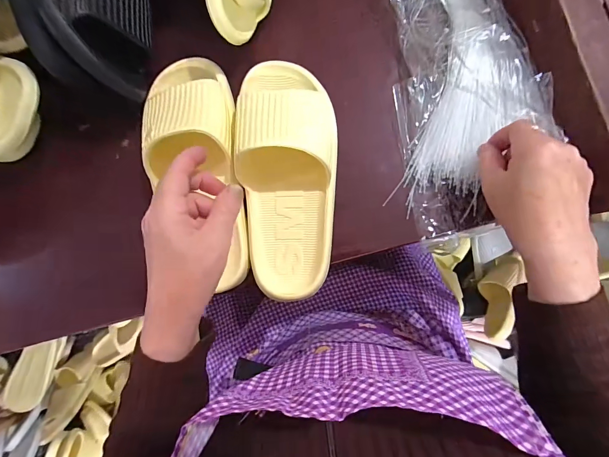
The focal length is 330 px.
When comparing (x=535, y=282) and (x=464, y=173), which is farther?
(x=464, y=173)

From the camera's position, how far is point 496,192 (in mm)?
285

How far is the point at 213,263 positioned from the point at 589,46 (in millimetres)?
362

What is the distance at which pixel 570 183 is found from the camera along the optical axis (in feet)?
0.835

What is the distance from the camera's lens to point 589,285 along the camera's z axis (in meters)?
0.259

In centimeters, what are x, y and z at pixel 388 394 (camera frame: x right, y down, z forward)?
(4.8, 9.5, 18.6)

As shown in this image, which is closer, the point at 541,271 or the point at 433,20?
the point at 541,271

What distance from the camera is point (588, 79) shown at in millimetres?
276

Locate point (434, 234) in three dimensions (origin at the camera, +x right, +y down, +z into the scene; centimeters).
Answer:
(13.8, 0.6, 34.7)

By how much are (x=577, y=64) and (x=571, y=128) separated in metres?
0.053

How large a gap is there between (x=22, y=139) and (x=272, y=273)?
297 millimetres

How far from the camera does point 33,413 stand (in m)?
0.968

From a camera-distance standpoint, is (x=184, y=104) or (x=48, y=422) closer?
(x=184, y=104)

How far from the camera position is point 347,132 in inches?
14.95

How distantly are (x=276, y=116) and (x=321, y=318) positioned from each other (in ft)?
0.972

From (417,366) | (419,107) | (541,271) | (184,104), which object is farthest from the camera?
(419,107)

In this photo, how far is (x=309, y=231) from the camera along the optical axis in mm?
341

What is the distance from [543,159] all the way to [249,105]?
0.854ft

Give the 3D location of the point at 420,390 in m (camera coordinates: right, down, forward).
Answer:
(0.069, 0.097, 0.194)

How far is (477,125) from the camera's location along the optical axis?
1.087 feet

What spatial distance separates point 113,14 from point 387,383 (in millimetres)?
407

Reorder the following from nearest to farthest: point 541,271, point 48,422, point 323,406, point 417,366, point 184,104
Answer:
point 323,406, point 417,366, point 541,271, point 184,104, point 48,422

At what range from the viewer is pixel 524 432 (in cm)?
17.7
